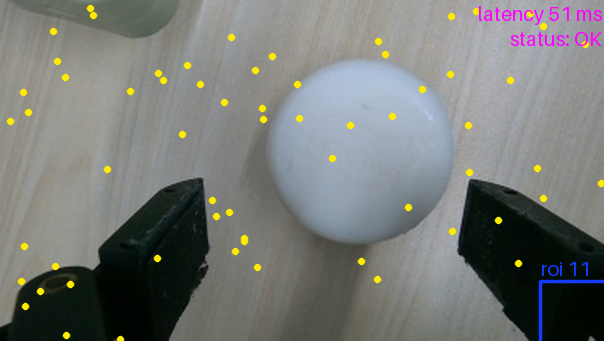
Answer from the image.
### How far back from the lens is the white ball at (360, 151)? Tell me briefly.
4.5 inches or so.

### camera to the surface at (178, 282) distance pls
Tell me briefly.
About 3.0 inches from the camera.

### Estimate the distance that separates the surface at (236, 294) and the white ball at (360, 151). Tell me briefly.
I get 3.5 inches.

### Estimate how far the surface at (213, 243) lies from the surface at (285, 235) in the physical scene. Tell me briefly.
Somewhere around 1.3 inches.

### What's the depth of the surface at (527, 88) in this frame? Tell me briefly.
Its depth is about 5.8 inches.

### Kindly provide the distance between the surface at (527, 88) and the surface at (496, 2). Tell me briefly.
Looks like 1.5 inches.

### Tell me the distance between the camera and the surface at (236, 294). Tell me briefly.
6.2 inches.

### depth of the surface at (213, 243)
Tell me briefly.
The surface at (213, 243) sits about 6.2 inches away.

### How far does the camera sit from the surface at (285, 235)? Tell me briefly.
Somewhere near 6.1 inches.

